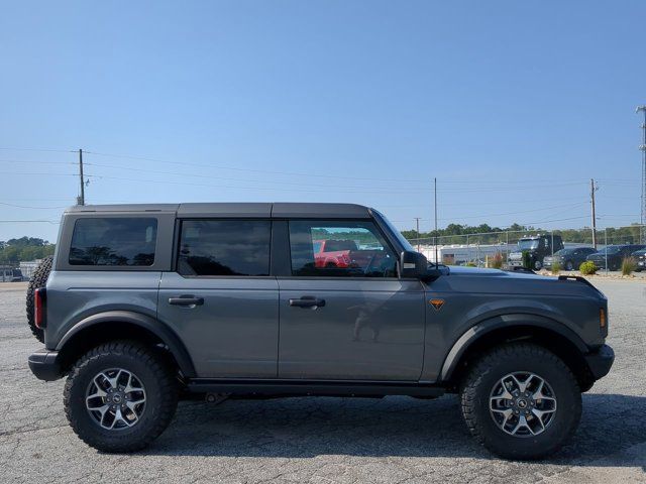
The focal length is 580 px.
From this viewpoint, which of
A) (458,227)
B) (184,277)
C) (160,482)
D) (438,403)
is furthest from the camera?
(458,227)

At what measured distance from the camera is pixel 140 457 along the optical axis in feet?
14.9

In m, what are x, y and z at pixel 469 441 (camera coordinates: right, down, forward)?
(1.24, 1.68, 4.90)

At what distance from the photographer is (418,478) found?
13.4 ft

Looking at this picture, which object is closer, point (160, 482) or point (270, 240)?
point (160, 482)

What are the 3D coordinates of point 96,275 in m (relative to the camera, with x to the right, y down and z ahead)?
(-1.87, 0.28, 4.79)

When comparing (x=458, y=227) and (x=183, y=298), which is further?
(x=458, y=227)

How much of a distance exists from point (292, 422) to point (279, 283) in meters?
1.58

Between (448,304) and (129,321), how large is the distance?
8.30 feet

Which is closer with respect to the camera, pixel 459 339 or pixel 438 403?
pixel 459 339

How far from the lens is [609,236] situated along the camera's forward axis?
37688 millimetres

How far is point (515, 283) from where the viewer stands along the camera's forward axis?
15.2 feet

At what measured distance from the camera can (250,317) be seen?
4617mm

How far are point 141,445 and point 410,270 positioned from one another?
2.54 m

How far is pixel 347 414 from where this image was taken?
5.72m

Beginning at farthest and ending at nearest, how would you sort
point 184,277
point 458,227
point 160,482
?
point 458,227 > point 184,277 > point 160,482

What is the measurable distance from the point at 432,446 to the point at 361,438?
1.99ft

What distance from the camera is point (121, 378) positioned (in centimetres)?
470

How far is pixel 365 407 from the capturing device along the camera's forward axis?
5.98 meters

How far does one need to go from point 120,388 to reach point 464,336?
2.78m

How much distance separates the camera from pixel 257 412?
5828mm

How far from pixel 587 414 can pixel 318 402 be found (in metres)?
2.67

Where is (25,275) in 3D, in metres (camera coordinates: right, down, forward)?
(-26.28, 2.99, 51.34)
